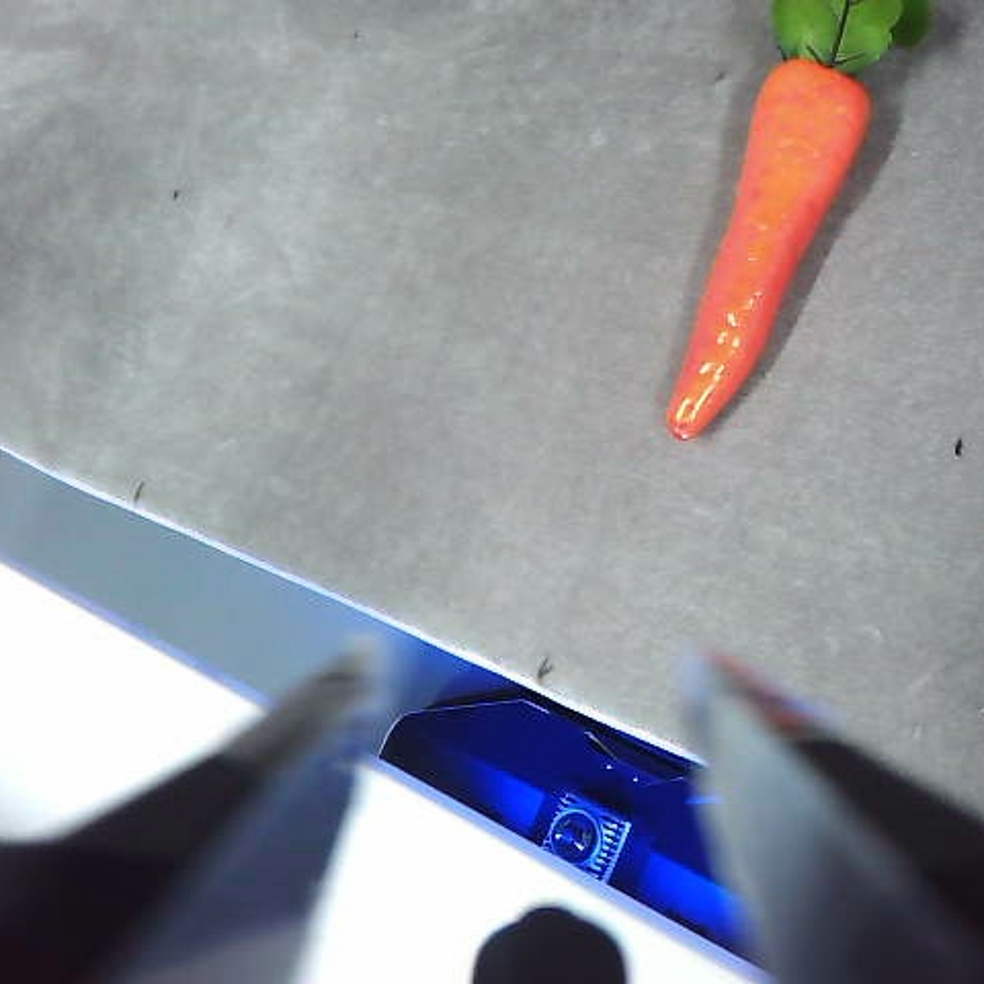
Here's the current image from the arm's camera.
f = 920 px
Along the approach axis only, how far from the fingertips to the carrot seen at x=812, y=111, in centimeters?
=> 23.0 centimeters
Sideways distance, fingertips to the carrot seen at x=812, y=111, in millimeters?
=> right by 96 millimeters
